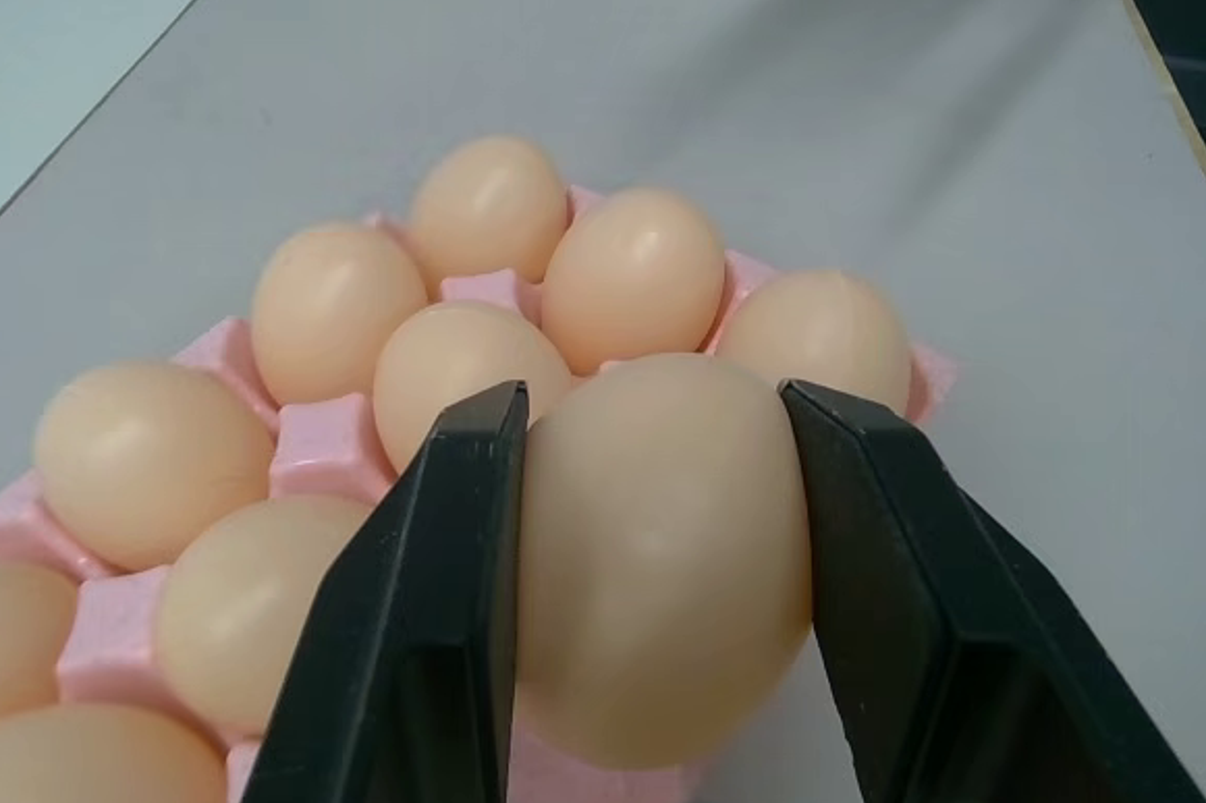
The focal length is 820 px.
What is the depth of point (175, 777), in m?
0.11
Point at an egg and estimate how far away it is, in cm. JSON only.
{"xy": [665, 540], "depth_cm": 8.0}
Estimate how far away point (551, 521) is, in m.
0.08
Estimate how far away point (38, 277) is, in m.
0.24
